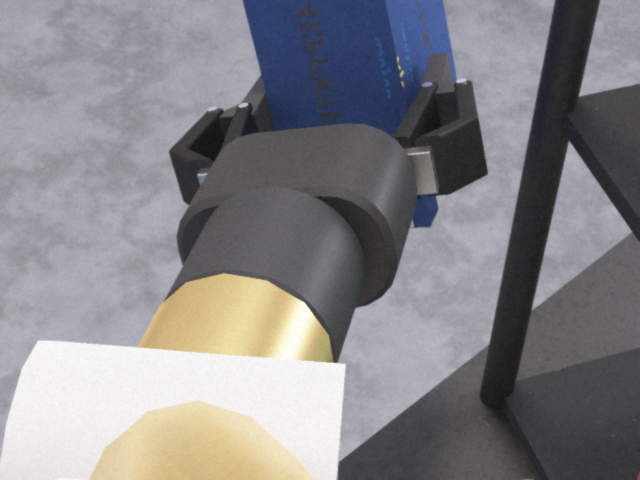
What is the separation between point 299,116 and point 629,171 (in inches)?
6.05

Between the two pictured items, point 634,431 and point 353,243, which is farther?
point 634,431

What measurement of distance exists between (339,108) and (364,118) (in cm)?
1.2

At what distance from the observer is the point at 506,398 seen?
0.807 meters

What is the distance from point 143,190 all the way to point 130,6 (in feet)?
1.389

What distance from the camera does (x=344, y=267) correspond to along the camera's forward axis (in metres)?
0.482

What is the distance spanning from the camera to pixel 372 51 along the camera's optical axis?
60.3cm

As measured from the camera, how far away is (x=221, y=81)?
2053 mm

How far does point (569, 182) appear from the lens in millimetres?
1924

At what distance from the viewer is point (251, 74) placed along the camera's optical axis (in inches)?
81.37

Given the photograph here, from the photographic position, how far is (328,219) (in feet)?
1.608

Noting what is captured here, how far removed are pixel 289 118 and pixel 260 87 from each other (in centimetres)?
2.1

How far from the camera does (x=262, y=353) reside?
41.8 cm

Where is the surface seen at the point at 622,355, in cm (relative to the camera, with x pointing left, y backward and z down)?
(-18.6, -83.2, 7.1)

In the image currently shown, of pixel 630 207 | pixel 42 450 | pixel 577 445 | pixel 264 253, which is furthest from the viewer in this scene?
pixel 577 445

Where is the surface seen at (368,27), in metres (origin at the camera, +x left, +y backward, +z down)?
(-0.021, -0.597, -0.094)

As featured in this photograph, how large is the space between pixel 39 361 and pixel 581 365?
0.501 metres

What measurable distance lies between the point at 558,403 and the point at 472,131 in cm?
29.8

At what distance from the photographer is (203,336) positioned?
418 mm

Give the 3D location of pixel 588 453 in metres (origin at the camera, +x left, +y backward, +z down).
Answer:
(-0.155, -0.782, 0.123)

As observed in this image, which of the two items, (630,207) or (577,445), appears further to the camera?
(577,445)

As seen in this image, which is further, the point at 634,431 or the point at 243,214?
the point at 634,431

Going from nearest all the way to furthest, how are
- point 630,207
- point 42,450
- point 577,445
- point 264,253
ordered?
point 42,450 → point 264,253 → point 630,207 → point 577,445
